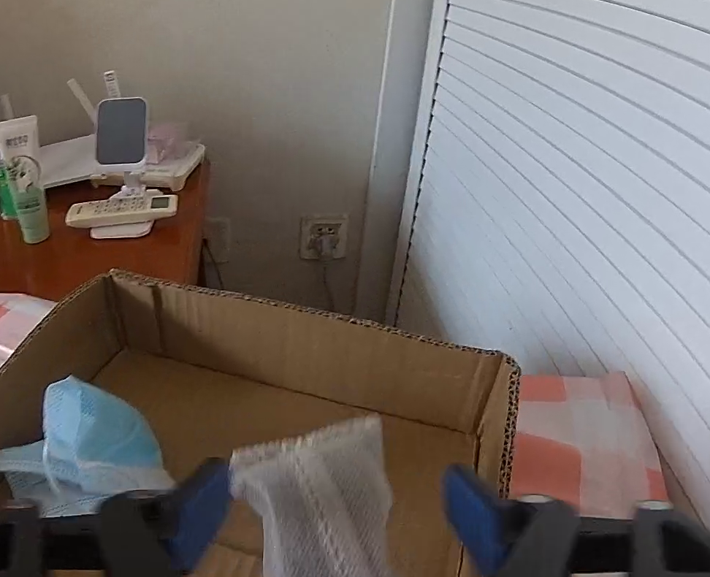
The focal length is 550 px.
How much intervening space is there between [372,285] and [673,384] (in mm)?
724

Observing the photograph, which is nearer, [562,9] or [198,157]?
[562,9]

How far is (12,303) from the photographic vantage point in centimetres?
39.0

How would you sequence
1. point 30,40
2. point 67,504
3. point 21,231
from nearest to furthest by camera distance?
point 67,504 < point 21,231 < point 30,40

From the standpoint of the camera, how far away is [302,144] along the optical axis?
859mm

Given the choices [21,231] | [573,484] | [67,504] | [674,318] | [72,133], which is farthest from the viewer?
[72,133]

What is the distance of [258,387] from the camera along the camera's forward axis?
324 millimetres

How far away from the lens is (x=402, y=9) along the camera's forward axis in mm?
739

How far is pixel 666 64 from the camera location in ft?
1.030

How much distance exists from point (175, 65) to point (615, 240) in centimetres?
65.6

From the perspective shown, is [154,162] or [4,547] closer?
[4,547]

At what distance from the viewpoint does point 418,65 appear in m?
0.789

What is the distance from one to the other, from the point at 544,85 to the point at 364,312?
0.648 metres

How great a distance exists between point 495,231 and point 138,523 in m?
0.565

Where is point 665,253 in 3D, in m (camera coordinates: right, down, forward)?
(0.216, -0.029, 0.336)

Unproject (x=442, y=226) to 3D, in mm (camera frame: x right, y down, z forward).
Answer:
(124, -89, 770)

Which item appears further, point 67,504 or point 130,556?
point 67,504

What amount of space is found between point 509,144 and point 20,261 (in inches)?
21.91

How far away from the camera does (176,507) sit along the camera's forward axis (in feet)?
0.310

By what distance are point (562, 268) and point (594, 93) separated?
0.161 metres

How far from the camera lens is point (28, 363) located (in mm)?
252

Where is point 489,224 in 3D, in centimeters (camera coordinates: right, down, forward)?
(15.6, -7.6, 61.9)

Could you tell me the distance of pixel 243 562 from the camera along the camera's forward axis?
223 millimetres
